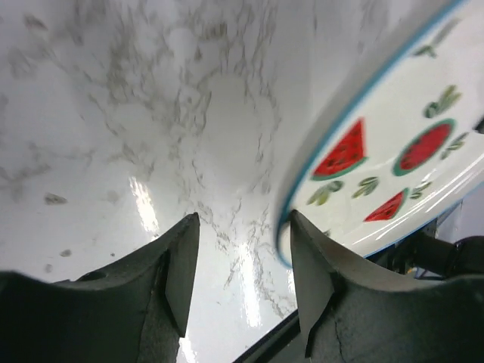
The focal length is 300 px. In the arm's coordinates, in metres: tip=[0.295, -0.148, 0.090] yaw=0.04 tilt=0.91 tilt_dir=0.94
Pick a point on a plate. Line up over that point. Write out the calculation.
Plate: at (364, 188)
Where the gripper would land: (173, 190)
Gap right in the image ≈ 0.070 m
Gap up in the image ≈ 0.009 m
Image right, in the arm's axes = (cos(yaw), sin(yaw)) = (cos(0.04), sin(0.04)) = (0.999, 0.040)
Image up, in the arm's axes = (-sin(yaw), cos(yaw)) = (-0.040, 0.999)
Move = gap right × image right + gap up × image up = 0.070 × (0.999, 0.040) + 0.009 × (-0.040, 0.999) = (0.070, 0.012) m
New position = tip + move = (0.295, -0.148) + (0.070, 0.012) = (0.365, -0.136) m
Length of the move = √(0.070² + 0.012²) = 0.071 m
Already lined up (within 0.02 m)? 0.071 ≥ 0.02, so no
